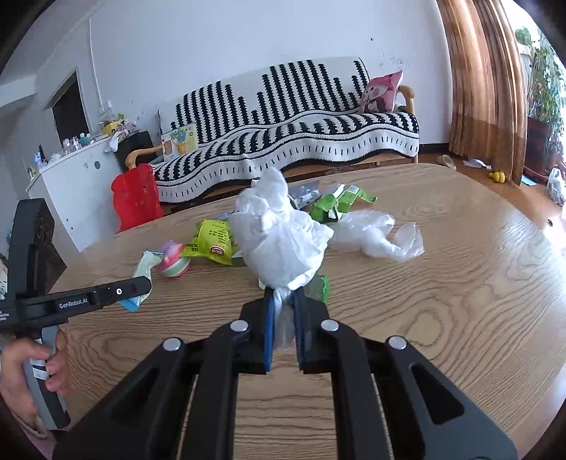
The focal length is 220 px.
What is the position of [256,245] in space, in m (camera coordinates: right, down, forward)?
(-0.015, 0.007, 0.112)

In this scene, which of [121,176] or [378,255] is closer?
[378,255]

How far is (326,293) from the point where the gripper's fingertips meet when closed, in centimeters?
9.4

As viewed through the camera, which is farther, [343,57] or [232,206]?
[343,57]

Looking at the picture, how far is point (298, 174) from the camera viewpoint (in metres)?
1.035

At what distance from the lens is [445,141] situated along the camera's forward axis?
1.594 m

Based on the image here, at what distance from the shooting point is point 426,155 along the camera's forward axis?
163.7cm

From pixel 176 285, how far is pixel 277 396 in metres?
0.215

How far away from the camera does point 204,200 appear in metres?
1.070

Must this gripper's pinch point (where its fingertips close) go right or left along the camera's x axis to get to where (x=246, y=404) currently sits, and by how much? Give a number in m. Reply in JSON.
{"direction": "left", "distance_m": 0.032}

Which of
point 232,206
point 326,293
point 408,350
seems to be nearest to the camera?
point 408,350

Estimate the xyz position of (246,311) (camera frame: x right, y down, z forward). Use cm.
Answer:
(-1.8, 3.8, 9.7)

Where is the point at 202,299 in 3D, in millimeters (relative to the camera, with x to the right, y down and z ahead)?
(-103, 84, 249)

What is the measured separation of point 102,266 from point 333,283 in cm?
51.0

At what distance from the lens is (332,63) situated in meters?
1.194

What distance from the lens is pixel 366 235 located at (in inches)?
9.16

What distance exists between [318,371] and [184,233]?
40.1 centimetres

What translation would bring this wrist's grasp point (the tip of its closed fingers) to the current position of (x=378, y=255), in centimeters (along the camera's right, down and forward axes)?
(10.7, -1.0, 10.4)

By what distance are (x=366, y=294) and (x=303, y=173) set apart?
0.886 meters

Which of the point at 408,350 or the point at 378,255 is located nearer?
the point at 408,350

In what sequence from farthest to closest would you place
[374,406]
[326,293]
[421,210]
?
[421,210] → [326,293] → [374,406]

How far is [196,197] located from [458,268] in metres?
1.110

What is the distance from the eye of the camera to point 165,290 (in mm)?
276

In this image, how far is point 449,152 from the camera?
1613 millimetres

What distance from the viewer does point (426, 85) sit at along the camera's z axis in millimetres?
1320

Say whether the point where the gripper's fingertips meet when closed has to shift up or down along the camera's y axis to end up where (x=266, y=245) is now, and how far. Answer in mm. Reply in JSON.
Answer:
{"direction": "up", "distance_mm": 30}

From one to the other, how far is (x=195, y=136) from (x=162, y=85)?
0.670 meters
